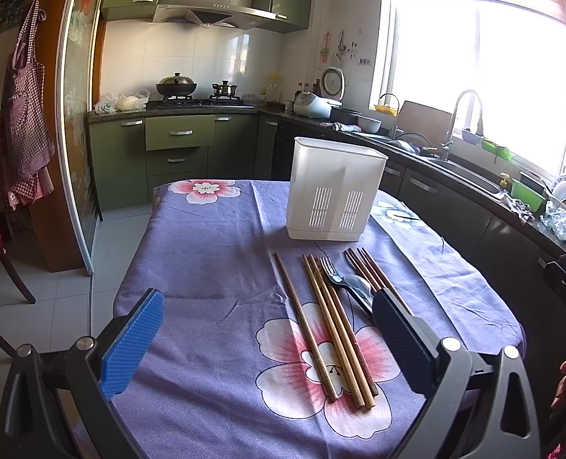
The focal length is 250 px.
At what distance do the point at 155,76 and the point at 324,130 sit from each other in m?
1.56

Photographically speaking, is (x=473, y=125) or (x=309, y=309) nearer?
(x=309, y=309)

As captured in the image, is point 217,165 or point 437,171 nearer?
point 437,171

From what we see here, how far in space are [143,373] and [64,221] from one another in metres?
1.23

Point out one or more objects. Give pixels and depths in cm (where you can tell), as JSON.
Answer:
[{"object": "white utensil holder", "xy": [334, 193], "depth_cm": 37.7}, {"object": "purple flowered tablecloth", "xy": [209, 264], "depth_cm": 33.3}, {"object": "clear spoon", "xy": [357, 285]}, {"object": "dark fork", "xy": [331, 270], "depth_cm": 35.7}, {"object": "wok", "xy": [175, 88], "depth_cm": 149.7}]

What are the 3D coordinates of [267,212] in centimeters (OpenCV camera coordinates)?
(-3.1, -3.4, 48.8)

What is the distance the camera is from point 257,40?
193.8cm

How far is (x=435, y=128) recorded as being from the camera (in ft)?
3.85

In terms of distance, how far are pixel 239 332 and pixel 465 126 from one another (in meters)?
1.57

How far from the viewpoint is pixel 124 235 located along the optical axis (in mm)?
1468

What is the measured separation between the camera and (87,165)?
1269 millimetres

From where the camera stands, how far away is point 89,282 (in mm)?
1054

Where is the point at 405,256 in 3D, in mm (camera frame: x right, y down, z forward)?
(219, 50, 410)

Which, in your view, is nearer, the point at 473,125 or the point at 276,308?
the point at 276,308

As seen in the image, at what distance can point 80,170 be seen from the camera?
3.536 feet

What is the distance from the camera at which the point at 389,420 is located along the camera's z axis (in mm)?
167

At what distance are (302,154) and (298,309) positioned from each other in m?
0.21

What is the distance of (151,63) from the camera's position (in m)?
1.56
